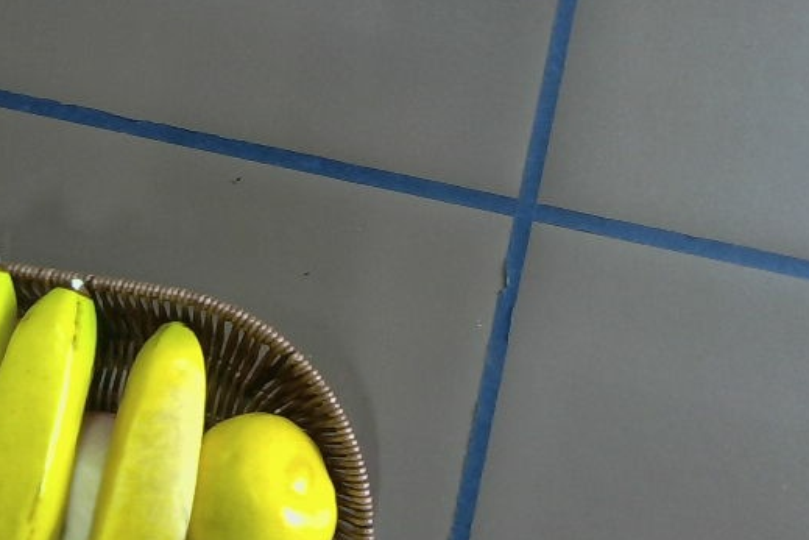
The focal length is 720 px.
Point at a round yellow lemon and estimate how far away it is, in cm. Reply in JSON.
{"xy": [267, 503], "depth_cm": 31.6}
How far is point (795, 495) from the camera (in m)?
0.375
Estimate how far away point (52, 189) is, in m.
0.410
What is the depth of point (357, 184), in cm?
40.1
